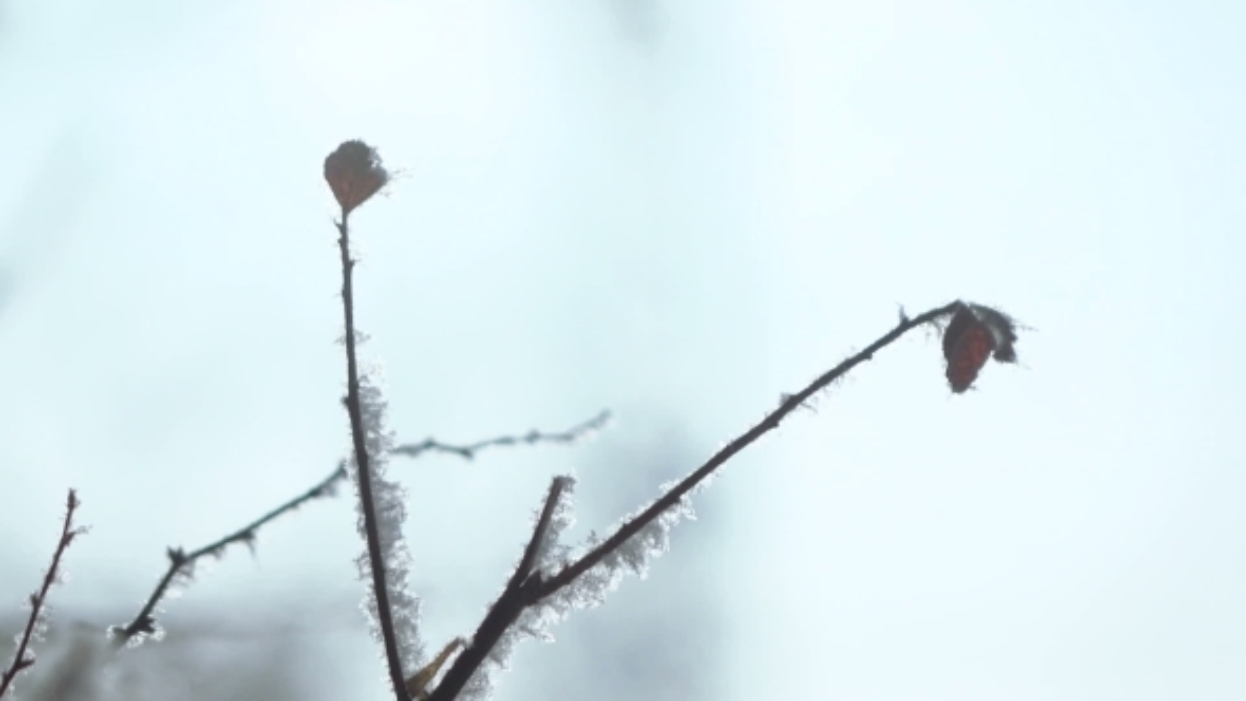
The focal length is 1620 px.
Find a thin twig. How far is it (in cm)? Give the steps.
Location: (322, 493)
Edge pixels: (110, 632), (609, 412)
Size in pixels = √((609 - 110)² + (632 - 412)²) = 545 px
Physical size ≈ 10.0 cm
Depth = focal length · physical size / size in pixels = 1620 · 10.0 / 545 = 29.7 cm
